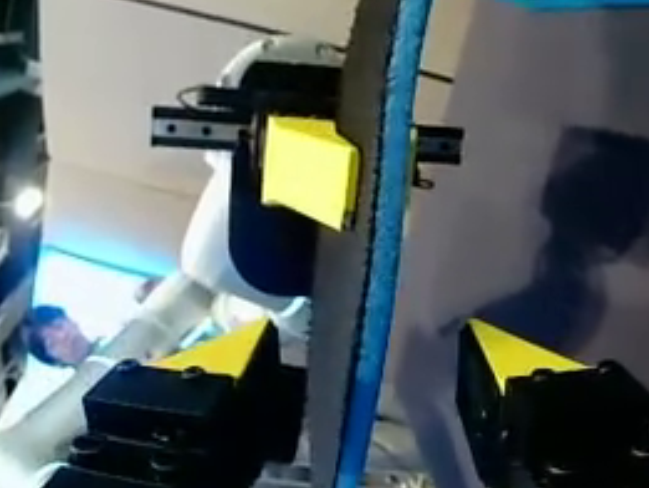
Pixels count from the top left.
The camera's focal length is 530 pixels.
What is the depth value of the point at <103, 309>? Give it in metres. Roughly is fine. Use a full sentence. The z-distance from the camera to the point at <103, 309> is 2.0 m.
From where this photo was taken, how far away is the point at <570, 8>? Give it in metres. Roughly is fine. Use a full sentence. Measured from the camera, the point at <570, 8> is 0.5 m away.
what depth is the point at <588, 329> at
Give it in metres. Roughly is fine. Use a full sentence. The point at <588, 329> sits 0.4 m from the camera.
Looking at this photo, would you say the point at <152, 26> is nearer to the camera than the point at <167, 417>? No
